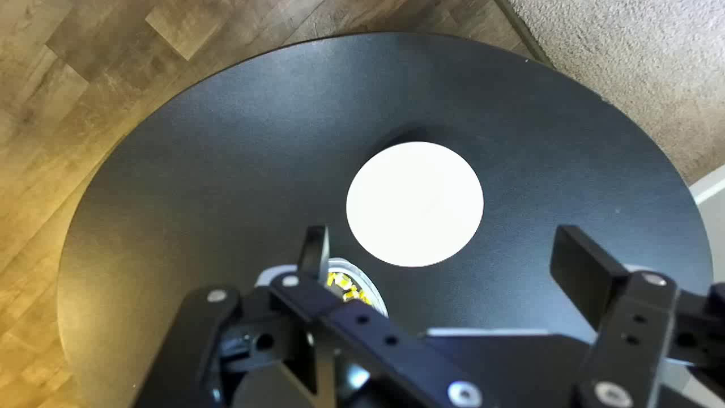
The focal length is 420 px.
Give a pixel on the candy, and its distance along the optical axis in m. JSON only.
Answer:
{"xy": [344, 281], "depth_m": 0.615}

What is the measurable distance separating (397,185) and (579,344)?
45.5 centimetres

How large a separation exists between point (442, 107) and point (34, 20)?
137.2cm

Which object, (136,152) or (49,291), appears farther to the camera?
(49,291)

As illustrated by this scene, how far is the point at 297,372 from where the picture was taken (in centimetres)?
11.2

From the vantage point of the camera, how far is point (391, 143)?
541 millimetres

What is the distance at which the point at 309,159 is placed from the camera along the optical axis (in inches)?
21.50

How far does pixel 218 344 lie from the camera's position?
94 millimetres

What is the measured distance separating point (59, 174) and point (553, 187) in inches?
62.35

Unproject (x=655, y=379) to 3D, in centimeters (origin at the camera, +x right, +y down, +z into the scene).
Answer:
(5.0, 3.0, 7.2)

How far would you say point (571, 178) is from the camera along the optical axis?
558 millimetres

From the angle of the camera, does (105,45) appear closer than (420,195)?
No

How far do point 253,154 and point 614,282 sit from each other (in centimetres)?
48.4

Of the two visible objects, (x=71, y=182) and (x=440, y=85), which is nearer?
(x=440, y=85)

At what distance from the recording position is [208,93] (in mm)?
524

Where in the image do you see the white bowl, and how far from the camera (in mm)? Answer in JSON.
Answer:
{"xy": [415, 204], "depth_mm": 559}

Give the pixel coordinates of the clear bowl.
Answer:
(371, 289)

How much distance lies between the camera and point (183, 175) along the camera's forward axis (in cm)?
55.9

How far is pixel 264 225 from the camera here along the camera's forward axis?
23.01 inches

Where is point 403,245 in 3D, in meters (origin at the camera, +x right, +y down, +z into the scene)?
(0.052, 0.053, 0.554)
